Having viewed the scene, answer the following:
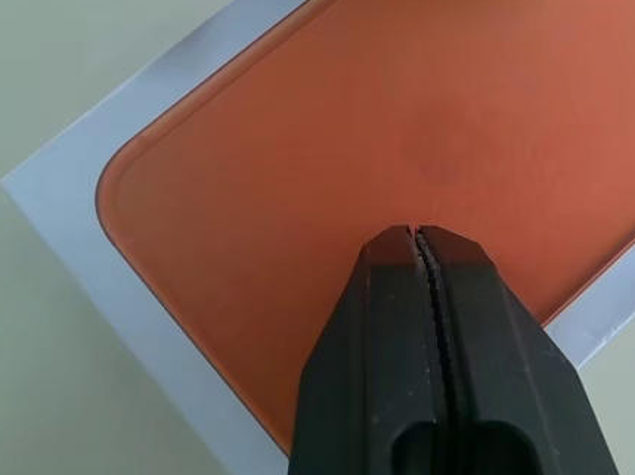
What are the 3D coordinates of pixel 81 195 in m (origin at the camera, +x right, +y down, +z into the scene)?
(-0.040, -0.007, 0.103)

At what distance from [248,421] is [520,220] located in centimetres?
5.7

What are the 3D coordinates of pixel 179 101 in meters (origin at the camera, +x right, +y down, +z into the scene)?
(-0.025, -0.025, 0.107)

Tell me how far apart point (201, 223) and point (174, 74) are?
2.9cm

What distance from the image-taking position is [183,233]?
102 millimetres

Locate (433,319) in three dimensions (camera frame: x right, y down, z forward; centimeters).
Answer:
(1.4, 1.0, 7.0)

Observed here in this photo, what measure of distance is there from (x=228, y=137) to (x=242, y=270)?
0.02 meters

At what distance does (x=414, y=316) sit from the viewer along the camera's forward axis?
2.72 inches

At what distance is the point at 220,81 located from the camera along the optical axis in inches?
4.23

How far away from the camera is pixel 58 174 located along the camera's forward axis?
10.4 centimetres

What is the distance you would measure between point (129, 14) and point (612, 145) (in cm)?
11.3

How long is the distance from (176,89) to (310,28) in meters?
0.03

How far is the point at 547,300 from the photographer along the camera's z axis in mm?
97

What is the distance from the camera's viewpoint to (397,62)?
10.8cm

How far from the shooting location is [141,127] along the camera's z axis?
0.11 meters

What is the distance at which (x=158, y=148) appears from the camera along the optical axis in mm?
105

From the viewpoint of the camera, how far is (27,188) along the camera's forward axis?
10.3 centimetres

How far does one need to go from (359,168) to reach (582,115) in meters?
0.04
